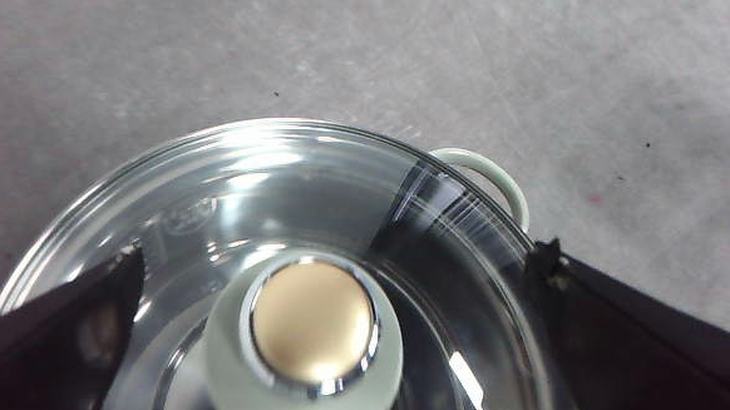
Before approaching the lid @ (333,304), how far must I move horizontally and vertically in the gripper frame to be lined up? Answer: It's 0.002 m left and 0.045 m down.
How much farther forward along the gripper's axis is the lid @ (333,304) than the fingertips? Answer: I'd say 0.047 m.
